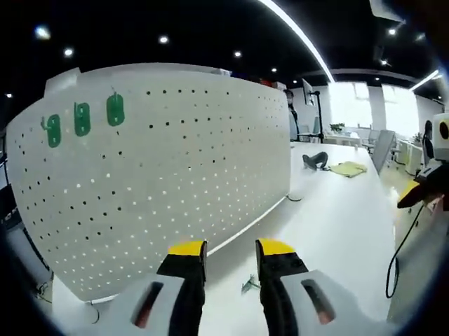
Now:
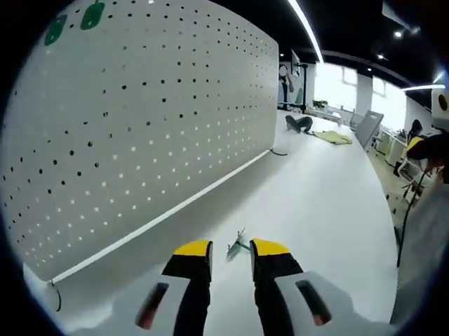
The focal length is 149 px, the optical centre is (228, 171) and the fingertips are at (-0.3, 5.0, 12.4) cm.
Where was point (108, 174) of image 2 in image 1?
[135, 229]
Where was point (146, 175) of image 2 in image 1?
[166, 231]
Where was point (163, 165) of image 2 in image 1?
[179, 223]
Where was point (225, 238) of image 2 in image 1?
[240, 279]
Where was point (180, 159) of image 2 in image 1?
[194, 217]
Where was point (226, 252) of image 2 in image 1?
[240, 289]
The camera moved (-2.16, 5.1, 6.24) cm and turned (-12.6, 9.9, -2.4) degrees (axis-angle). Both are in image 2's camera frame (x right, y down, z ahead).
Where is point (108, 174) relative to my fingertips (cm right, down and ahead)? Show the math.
In image 1: (135, 229)
Lens distortion: too large to triangulate
Depth by eye ≈ 13.3 cm
Right of the camera ≈ -14.2 cm
Down from the camera ≈ 0.4 cm
From the fingertips = (right, down, depth) - fingertips = (-14.2, 0.4, 13.3) - (-0.3, 5.0, 12.4) = (-13.9, -4.6, 0.9) cm
Would closing now pinch that exact spot? no
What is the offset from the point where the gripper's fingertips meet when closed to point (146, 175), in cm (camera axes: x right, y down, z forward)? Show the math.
In image 1: (166, 231)
Lens distortion: too large to triangulate
Depth by eye ≈ 17.9 cm
Right of the camera ≈ -11.0 cm
Down from the camera ≈ 0.5 cm
From the fingertips = (right, down, depth) - fingertips = (-11.0, 0.5, 17.9) - (-0.3, 5.0, 12.4) = (-10.7, -4.5, 5.5) cm
Would closing now pinch that exact spot? no
